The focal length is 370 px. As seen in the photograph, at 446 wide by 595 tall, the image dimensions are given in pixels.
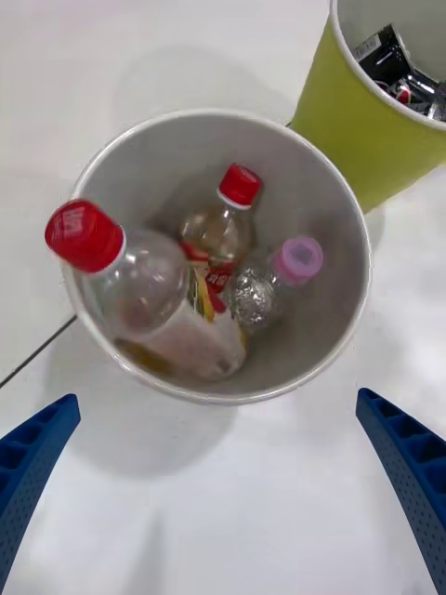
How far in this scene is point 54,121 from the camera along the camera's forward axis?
485 mm

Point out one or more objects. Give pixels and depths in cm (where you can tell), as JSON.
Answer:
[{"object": "gray bin", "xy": [321, 191], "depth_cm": 28.5}, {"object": "green bin", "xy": [363, 122], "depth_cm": 33.2}, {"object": "clear plastic bottle", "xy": [158, 297]}, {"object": "pink-capped bottle", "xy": [280, 274], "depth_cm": 27.7}]

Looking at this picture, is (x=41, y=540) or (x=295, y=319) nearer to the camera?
(x=295, y=319)

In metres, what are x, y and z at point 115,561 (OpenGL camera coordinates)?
(-0.111, -0.274, -0.378)

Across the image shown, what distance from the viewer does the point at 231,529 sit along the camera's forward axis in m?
0.403

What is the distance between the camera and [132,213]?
31.0cm

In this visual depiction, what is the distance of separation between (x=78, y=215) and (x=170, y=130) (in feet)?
0.363

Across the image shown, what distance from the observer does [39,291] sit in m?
0.431

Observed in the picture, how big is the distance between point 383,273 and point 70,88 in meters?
0.507

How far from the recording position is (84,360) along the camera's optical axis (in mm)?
422

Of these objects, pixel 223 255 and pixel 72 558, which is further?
pixel 72 558

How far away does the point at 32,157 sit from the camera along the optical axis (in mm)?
469

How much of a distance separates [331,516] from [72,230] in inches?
16.72

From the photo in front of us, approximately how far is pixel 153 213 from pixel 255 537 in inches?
14.43

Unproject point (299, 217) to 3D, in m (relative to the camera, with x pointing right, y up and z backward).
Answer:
(0.068, 0.072, -0.319)

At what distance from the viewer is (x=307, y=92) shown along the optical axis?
1.275ft

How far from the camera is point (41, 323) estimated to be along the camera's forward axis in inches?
16.64

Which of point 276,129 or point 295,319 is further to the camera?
point 295,319
